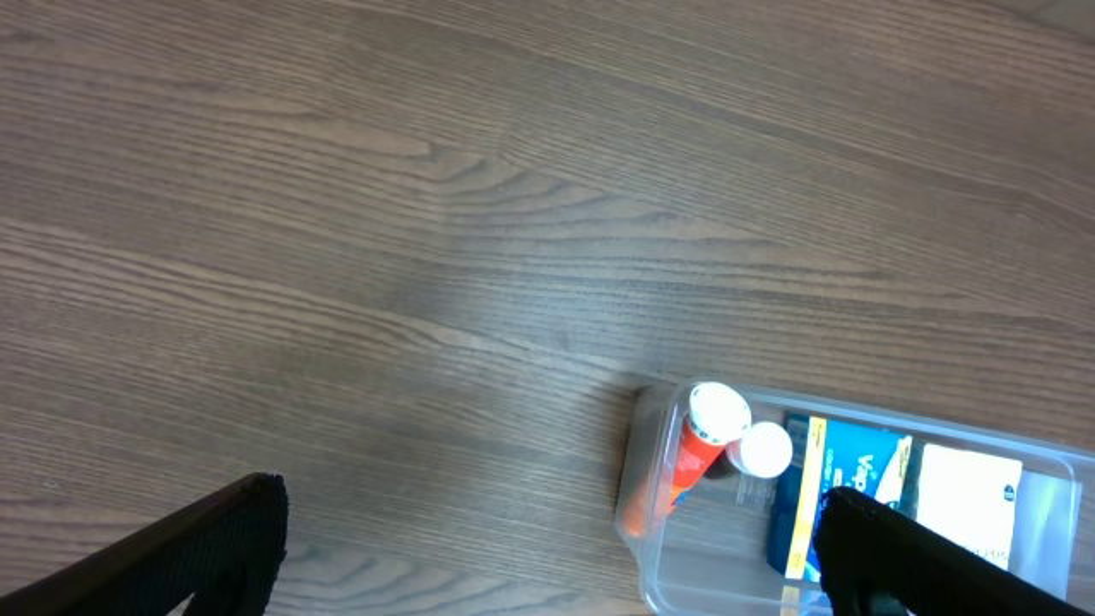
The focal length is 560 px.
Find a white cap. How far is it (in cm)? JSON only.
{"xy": [758, 454], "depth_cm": 29.4}
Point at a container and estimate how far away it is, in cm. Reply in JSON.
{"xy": [705, 572], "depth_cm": 40.3}
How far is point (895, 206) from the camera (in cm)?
45.1
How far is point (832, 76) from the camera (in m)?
0.45
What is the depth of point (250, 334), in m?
0.36
